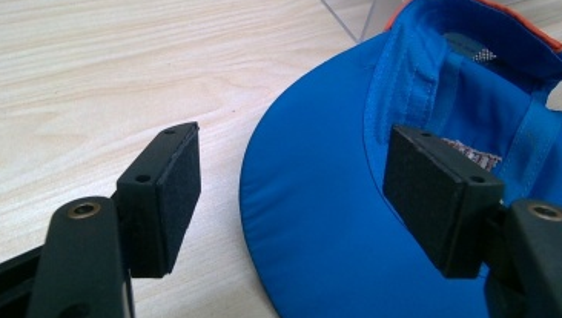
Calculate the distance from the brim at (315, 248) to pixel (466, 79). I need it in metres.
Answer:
Around 0.114 m.
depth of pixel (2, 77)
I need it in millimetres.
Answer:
185 mm, roughly.
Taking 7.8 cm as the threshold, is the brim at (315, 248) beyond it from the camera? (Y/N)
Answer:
Y
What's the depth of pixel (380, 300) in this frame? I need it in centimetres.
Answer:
Close to 13.9 cm.
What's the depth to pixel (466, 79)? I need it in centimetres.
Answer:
About 16.9 cm from the camera.
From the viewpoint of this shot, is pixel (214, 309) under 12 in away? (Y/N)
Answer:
Y
